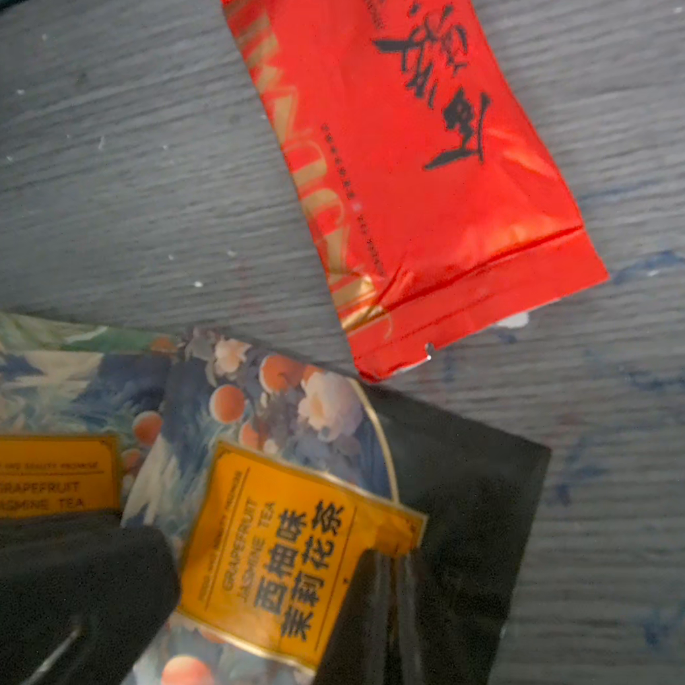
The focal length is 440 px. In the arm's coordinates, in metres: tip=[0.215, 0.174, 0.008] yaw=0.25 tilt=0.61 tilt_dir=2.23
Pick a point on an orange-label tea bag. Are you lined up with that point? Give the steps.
Orange-label tea bag: at (272, 536)
Where the gripper would land if lowered straight down: (407, 569)
Error right in the picture ≈ -0.027 m
Error up in the picture ≈ 0.007 m
Picture right, in the arm's axes = (cos(yaw), sin(yaw)) = (cos(0.25), sin(0.25)) = (0.969, 0.247)
Picture up, in the arm's axes = (-sin(yaw), cos(yaw)) = (-0.247, 0.969)
Move = error right · picture right + error up · picture up = -0.027 · (0.969, 0.247) + 0.007 · (-0.247, 0.969) = (-0.028, 0.000) m
New position = tip + move = (0.215, 0.174) + (-0.028, 0.000) = (0.187, 0.174) m
Length of the move = √((-0.028)² + 0.000²) = 0.028 m
Lined up (within 0.02 m)? 0.028 ≥ 0.02, so no
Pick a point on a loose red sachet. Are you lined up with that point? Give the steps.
Loose red sachet: at (409, 138)
Where the gripper would land if lowered straight down: (407, 569)
Error right in the picture ≈ 0.003 m
Error up in the picture ≈ 0.083 m
Picture right, in the arm's axes = (cos(yaw), sin(yaw)) = (cos(0.25), sin(0.25)) = (0.969, 0.247)
Picture up, in the arm's axes = (-sin(yaw), cos(yaw)) = (-0.247, 0.969)
Move = error right · picture right + error up · picture up = 0.003 · (0.969, 0.247) + 0.083 · (-0.247, 0.969) = (-0.018, 0.081) m
New position = tip + move = (0.215, 0.174) + (-0.018, 0.081) = (0.197, 0.255) m
Length of the move = √((-0.018)² + 0.081²) = 0.083 m
Lined up (within 0.02 m)? 0.083 ≥ 0.02, so no
